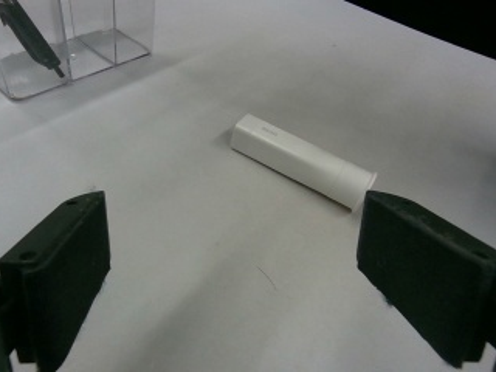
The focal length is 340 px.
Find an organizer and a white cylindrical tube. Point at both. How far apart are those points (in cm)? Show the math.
Organizer: pixel (56, 41), depth ≈ 21.8 cm
White cylindrical tube: pixel (301, 160), depth ≈ 20.2 cm
Offset across the image ≈ 17.4 cm
Depth offset = 21.8 - 20.2 = 1.6 cm
Total distance = sqrt(offset across the image^2 + depth offset^2) = sqrt(17.4^2 + 1.6^2) = 17.5 cm
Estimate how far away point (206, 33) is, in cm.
34.4
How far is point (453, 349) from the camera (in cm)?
6.9
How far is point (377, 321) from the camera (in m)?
0.16
